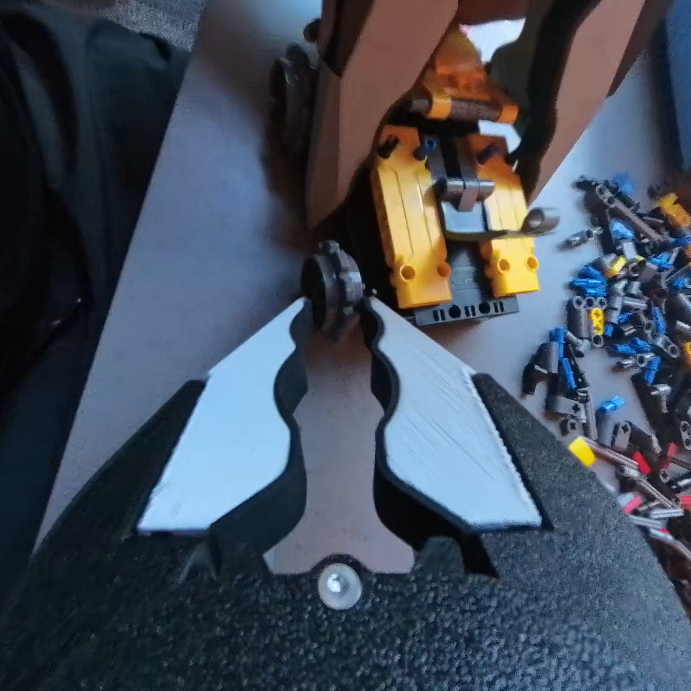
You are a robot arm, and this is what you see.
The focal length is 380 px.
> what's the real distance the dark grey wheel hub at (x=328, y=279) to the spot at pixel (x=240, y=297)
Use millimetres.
46
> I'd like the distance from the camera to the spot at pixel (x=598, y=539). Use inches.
2.5
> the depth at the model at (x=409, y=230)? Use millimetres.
148
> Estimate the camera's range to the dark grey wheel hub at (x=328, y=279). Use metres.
0.139
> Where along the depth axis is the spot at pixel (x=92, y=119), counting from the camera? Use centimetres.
22.9
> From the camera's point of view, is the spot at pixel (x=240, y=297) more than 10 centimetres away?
yes
